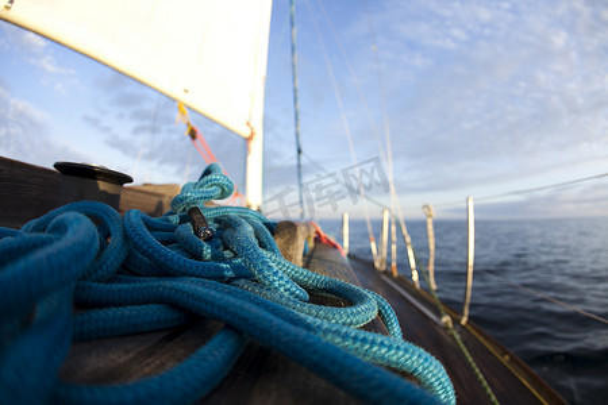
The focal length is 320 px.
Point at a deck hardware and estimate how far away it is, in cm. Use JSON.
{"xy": [469, 258], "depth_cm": 146.6}
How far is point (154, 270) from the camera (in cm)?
52.7
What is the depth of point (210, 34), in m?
1.481
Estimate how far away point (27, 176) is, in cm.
82.6
